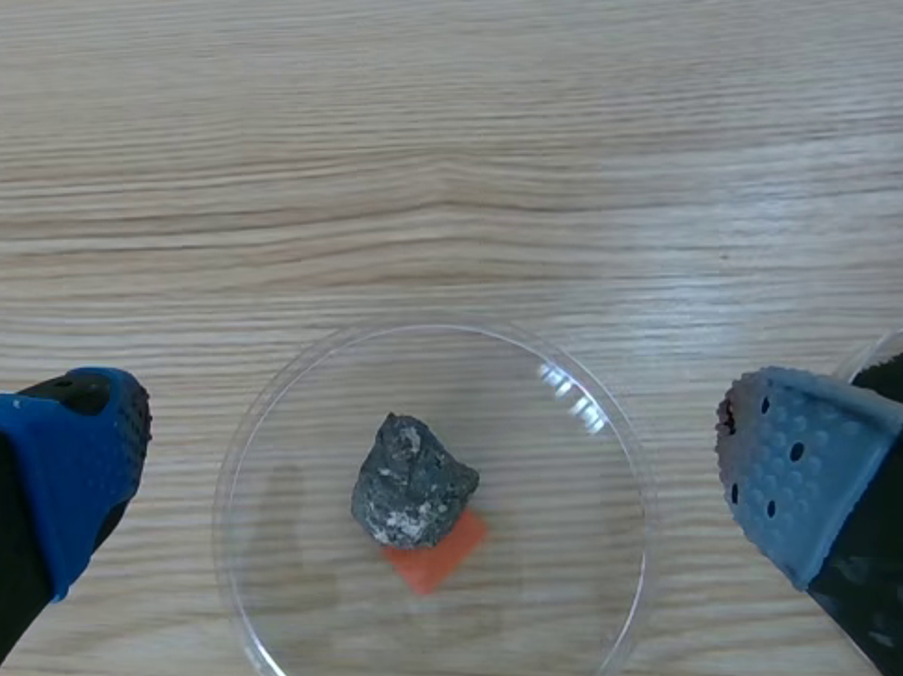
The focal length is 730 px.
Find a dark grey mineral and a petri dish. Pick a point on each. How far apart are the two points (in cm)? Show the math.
Dark grey mineral: at (413, 489), depth ≈ 15.6 cm
Petri dish: at (484, 663), depth ≈ 15.6 cm
Offset in the image plane ≈ 4.0 cm
Depth offset = 15.6 - 15.6 = 0.0 cm
Total distance = √(offset in the image plane² + depth offset²) = √(4.0² + 0.0²) = 4.0 cm
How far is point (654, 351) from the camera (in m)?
0.165
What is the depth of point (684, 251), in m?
0.169
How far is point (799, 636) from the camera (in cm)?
14.9
